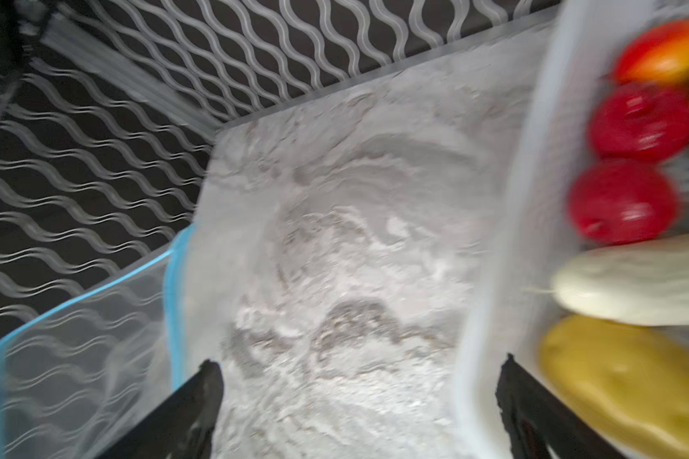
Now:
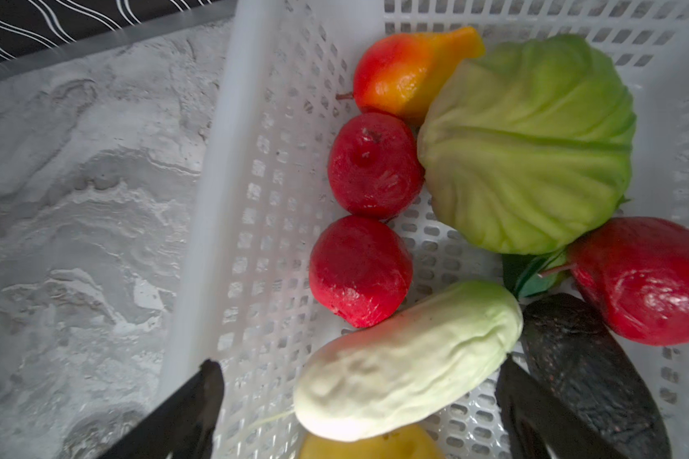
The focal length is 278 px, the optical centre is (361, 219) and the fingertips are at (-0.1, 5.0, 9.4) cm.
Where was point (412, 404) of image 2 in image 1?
out of view
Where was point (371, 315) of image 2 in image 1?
[634, 233]
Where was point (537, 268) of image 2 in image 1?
out of view
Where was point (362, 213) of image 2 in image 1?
[628, 156]
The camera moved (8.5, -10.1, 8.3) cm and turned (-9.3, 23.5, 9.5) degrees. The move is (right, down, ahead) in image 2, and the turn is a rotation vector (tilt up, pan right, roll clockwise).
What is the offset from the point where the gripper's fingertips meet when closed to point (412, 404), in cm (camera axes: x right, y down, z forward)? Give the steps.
In image 1: out of view, so can't triangulate
Depth by eye ≈ 13.6 cm
Right of the camera ≈ 2.5 cm
Down from the camera ≈ 8.5 cm
From the fingertips = (right, down, depth) - fingertips = (2.5, 8.5, 13.6) - (-0.1, 5.0, 9.4) = (2.6, 3.5, 4.2) cm
Between the fingers? no
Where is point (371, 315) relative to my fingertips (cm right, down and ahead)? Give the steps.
In image 1: (634, 233)
Lens distortion: small
Without the rotation = (634, 233) rotated by (9.3, -23.5, -9.5) degrees = (466, 162)
Shift in y = 162 - 315 = -153 px
Pixels from centre = 162 - 219 = -57 px
Depth = (focal length · move down - pixels from centre · move ahead) / shift = (278 · (-10.1) - (-57) · 8.3) / (-153) = (-2807.8 - (-473.1)) / (-153) = -2334.7 / (-153) = 15.3 cm
Right of the camera ≈ 0.6 cm
Down from the camera ≈ 5.0 cm
From the fingertips = (right, down, depth) - fingertips = (0.6, 5.0, 15.3) - (-0.1, 5.0, 9.4) = (0.7, 0.0, 5.9) cm
Between the fingers? no
